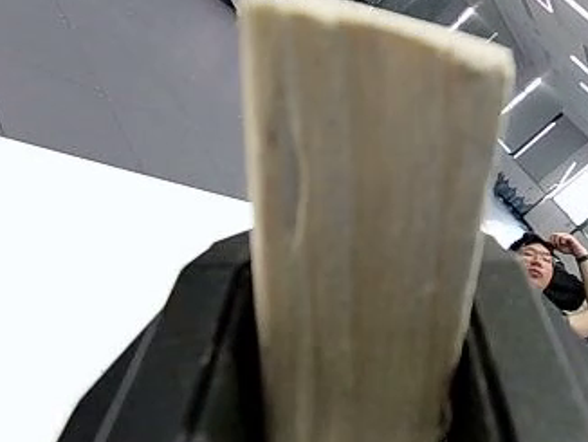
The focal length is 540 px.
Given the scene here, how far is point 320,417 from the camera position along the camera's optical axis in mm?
68

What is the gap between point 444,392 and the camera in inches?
2.51

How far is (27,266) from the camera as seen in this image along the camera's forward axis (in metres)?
0.411

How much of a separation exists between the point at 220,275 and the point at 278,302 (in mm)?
11

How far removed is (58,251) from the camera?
1.444 ft

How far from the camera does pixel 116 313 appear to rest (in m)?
0.434

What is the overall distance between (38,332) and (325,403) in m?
0.354

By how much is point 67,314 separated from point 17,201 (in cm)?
10.2

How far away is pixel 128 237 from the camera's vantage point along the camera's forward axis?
0.504 metres

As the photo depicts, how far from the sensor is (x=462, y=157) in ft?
0.177

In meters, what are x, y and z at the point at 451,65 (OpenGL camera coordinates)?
(0.015, 0.015, -0.052)

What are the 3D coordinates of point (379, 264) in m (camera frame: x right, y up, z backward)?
(0.009, -0.005, -0.059)

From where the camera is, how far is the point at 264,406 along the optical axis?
70mm

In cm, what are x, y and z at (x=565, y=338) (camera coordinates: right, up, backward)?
(3.1, -1.4, -5.8)

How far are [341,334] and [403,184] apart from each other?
1.9 centimetres

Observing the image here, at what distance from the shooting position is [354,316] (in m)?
0.062

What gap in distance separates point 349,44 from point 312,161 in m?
0.012
